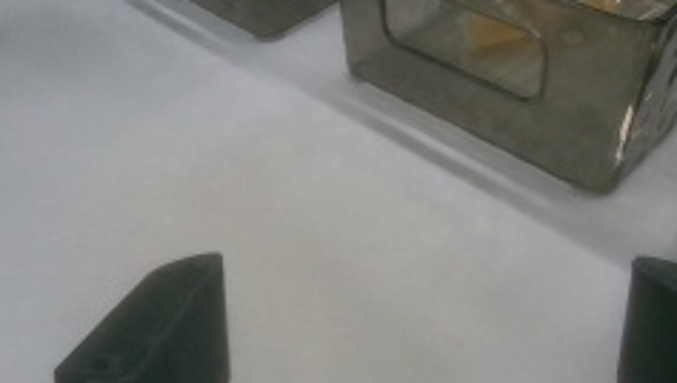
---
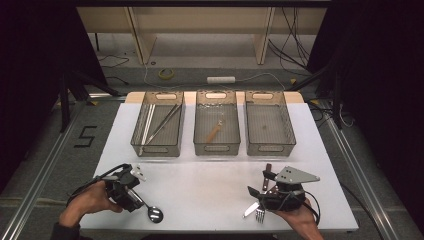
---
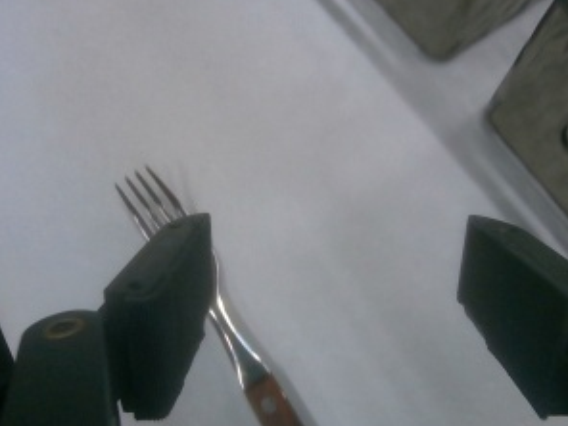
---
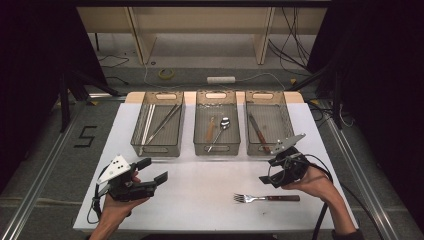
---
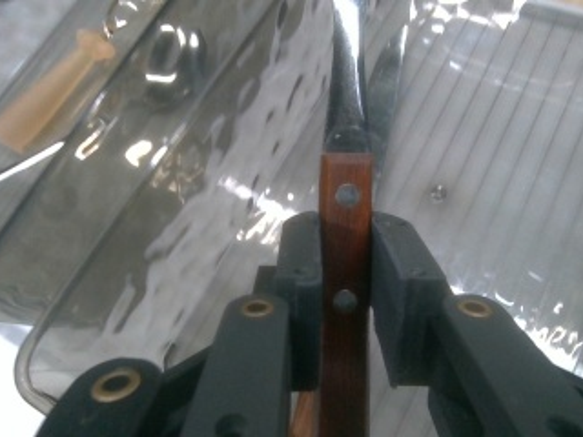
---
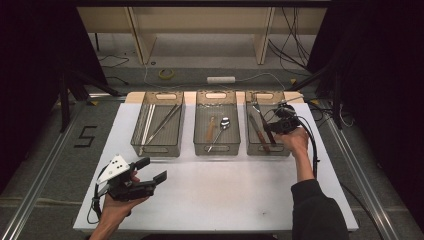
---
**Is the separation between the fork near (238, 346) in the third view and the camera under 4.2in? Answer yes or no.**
no

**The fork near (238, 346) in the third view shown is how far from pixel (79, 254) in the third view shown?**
That's roughly 3.5in.

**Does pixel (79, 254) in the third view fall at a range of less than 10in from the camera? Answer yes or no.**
yes

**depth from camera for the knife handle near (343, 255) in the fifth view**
I'd say 3.5in.

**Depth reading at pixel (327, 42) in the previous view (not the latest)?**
Maybe 7.2in.

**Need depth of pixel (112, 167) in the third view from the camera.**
Close to 8.4in.

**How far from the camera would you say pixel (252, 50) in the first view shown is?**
I'd say 14.1in.

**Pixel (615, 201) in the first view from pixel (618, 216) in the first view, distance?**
It's about 0.3in.

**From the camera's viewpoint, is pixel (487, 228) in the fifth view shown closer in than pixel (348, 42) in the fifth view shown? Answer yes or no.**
no

